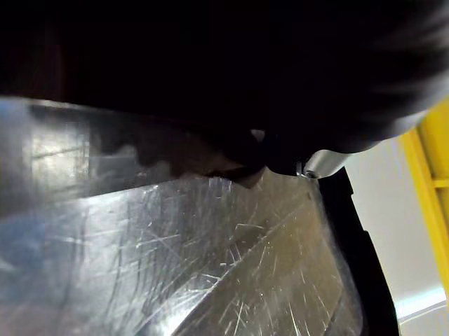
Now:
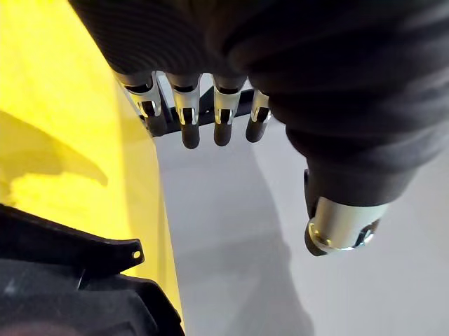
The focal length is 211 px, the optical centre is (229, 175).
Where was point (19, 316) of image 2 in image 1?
on the gripper
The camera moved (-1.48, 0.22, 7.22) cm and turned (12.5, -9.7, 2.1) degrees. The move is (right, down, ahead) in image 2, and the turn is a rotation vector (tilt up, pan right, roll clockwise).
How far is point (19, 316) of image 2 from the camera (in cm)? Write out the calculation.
In image 1: it moves with the camera, so can't triangulate
Depth: about 6.8 cm
